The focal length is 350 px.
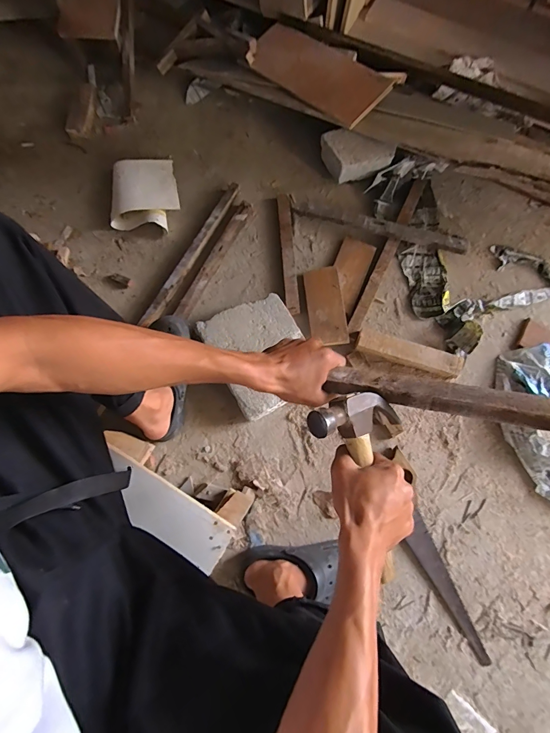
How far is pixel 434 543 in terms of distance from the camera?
29.11 inches

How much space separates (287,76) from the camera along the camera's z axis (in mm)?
949

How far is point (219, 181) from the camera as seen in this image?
3.224 feet

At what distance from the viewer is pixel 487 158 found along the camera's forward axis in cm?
85.7

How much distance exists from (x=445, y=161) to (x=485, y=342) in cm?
46.2

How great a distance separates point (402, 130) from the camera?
915 millimetres

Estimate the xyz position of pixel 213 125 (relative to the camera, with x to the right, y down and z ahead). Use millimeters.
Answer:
(-178, -702, 1027)

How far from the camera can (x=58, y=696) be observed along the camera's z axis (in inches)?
10.87

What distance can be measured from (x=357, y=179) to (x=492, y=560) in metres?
0.96

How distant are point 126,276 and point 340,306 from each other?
530 mm

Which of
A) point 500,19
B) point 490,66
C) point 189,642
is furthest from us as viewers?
point 500,19

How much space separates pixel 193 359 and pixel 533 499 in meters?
0.81

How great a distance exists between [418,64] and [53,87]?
105.1 cm

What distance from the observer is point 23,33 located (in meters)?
1.03

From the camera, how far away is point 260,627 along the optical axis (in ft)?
1.31

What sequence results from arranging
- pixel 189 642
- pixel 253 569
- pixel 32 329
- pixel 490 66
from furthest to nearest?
pixel 490 66, pixel 253 569, pixel 189 642, pixel 32 329

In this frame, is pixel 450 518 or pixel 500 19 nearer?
pixel 450 518

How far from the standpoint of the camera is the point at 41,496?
380mm

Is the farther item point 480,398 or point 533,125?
point 533,125

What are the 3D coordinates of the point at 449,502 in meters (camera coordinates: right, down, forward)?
(0.378, 0.294, 0.764)

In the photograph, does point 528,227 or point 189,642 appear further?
point 528,227

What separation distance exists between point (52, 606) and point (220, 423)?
48.3cm

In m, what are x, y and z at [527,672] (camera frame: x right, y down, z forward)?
(0.486, 0.590, 0.680)
